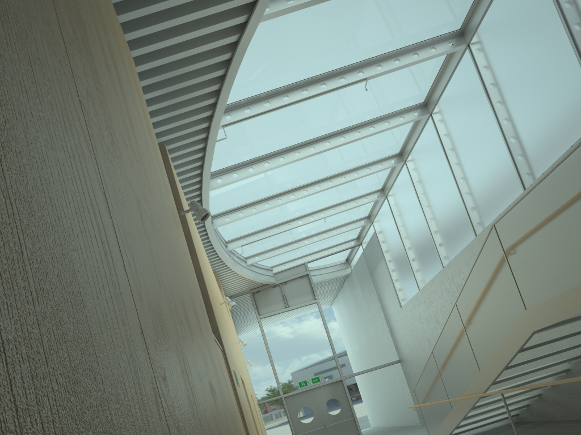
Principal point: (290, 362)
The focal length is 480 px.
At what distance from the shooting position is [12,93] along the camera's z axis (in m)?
0.63

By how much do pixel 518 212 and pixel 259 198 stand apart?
659 cm

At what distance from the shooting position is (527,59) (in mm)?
6251

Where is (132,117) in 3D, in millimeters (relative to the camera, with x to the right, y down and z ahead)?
(-707, -1093, 2156)

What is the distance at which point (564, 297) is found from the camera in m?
4.47

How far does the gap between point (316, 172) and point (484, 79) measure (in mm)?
3769

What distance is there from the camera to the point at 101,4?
7.55ft

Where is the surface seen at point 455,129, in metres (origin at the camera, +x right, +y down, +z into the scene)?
(2.87, -4.03, 8.36)

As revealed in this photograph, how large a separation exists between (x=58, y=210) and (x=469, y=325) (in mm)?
6467

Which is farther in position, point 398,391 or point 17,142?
point 398,391

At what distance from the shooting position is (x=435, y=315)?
11.5m

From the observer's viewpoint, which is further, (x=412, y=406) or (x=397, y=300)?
(x=397, y=300)

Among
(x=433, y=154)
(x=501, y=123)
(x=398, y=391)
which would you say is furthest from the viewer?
(x=398, y=391)

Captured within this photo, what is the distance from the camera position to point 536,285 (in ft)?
15.9

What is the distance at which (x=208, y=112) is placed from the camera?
617cm

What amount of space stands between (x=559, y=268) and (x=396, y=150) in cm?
718

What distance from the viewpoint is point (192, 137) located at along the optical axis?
21.5ft

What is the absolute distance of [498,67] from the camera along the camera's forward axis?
22.4 ft

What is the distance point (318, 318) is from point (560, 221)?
36.9 feet

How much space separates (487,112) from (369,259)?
26.1 ft

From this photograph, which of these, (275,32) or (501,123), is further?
(501,123)

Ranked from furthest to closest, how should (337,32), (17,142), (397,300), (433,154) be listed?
(397,300), (433,154), (337,32), (17,142)

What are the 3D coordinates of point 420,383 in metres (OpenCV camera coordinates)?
(2.48, 0.41, 9.17)
